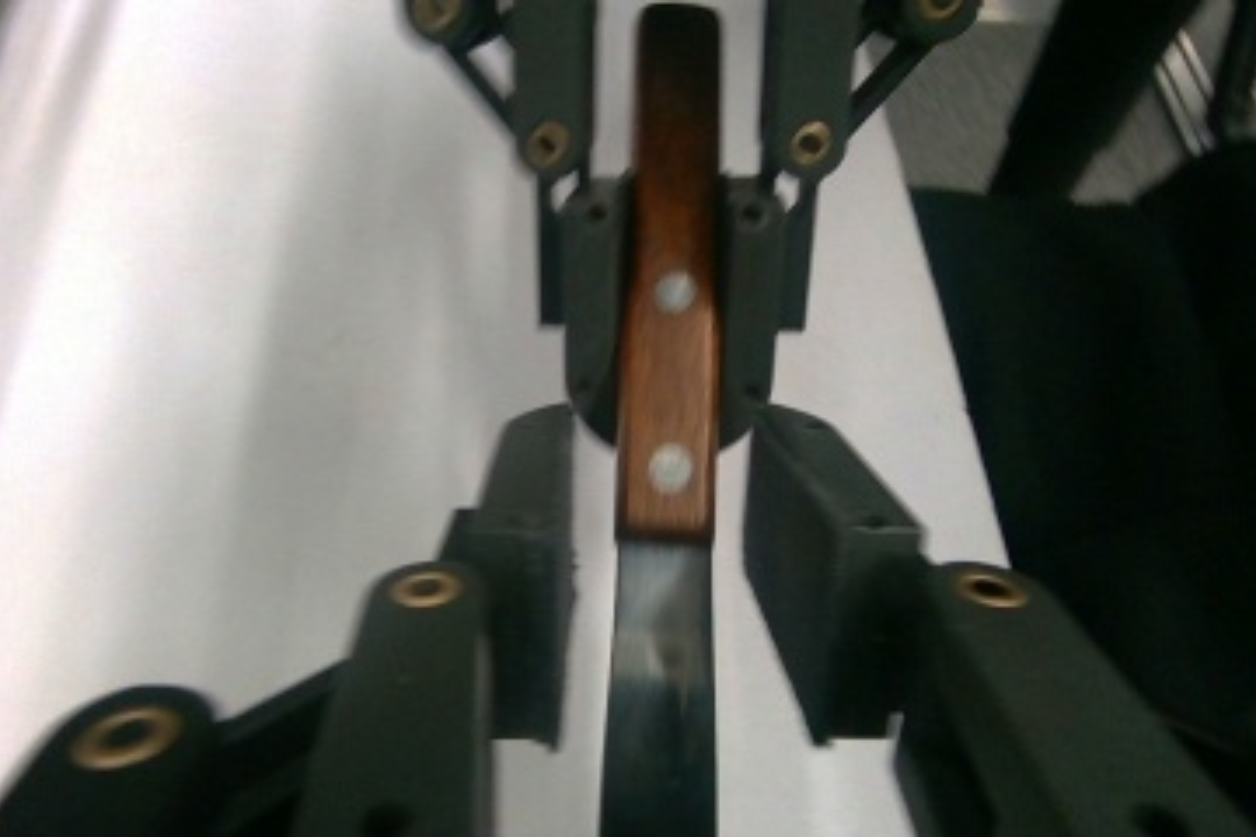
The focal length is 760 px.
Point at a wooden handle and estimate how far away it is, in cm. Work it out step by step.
Pixel: (671, 350)
Opposite edges: (633, 273), (713, 273)
Span in pixels = 713 - 633 = 80 px
Real span ~ 1.0 cm
Distance from the camera = focal length * real span / span in pixels = 760 * 1.0 / 80 = 9.5 cm
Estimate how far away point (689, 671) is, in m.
0.083
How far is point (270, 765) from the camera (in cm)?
6.2
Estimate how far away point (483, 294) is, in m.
0.193
